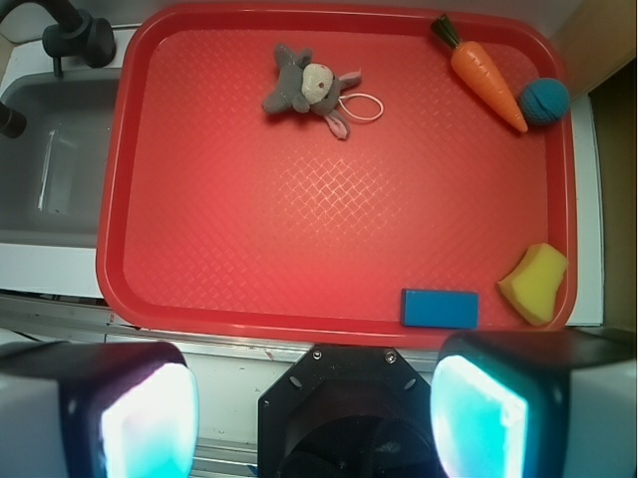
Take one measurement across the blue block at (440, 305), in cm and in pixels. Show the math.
True size ≈ 3.0 cm
Opposite edges: (439, 327), (441, 290)
Apparent size = √((441 - 439)² + (327 - 290)²) = 37 px
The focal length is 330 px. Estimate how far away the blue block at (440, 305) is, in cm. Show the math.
Depth = focal length × true size / apparent size = 330 × 3.0 / 37 = 26.8 cm
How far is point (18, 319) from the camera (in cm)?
30.7
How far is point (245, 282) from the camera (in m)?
0.291
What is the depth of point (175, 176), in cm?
30.1
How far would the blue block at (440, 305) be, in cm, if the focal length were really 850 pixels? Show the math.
Depth = focal length × true size / apparent size = 850 × 3.0 / 37 = 68.9 cm
